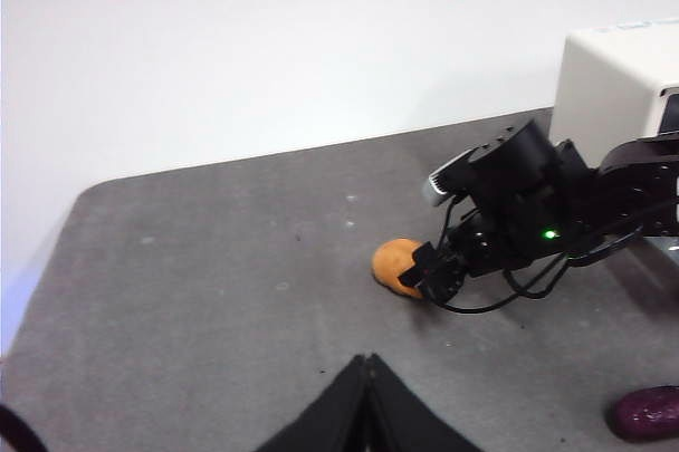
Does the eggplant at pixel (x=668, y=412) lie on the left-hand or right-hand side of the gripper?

Right

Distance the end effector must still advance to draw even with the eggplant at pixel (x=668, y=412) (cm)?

Approximately 24.0 cm

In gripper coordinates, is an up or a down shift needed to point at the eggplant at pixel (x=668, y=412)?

Down

